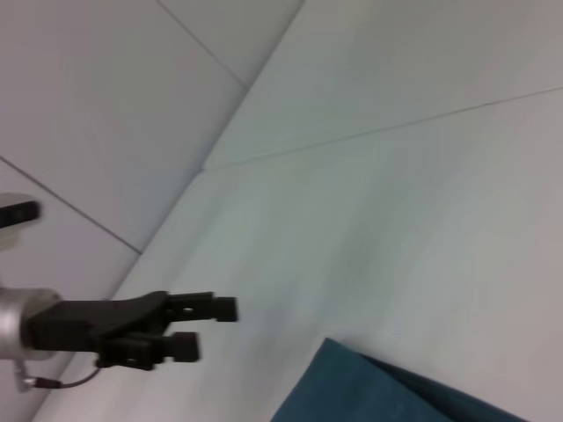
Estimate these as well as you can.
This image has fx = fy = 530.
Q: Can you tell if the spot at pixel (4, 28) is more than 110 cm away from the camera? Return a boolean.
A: false
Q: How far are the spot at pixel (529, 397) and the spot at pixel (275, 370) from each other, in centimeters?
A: 22.5 cm
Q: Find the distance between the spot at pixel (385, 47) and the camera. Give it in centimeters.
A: 71.2 cm
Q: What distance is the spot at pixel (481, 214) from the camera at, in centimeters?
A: 40.6 cm
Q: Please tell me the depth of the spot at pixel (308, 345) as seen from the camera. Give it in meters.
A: 0.455 m
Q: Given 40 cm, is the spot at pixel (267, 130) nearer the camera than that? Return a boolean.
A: false
